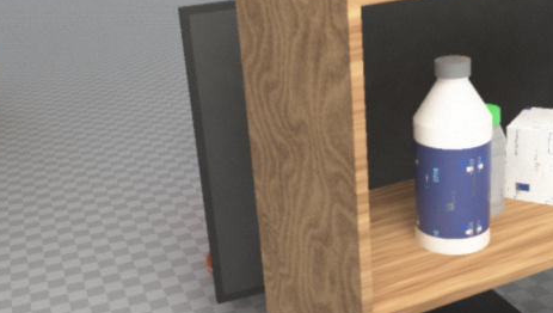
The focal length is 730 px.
estimated depth of the point at (271, 134) (cm)	66.6
depth reading for the point at (185, 13) (cm)	78.1
the point at (430, 78) depth estimate (cm)	90.5
depth at the point at (126, 202) (cm)	148.9
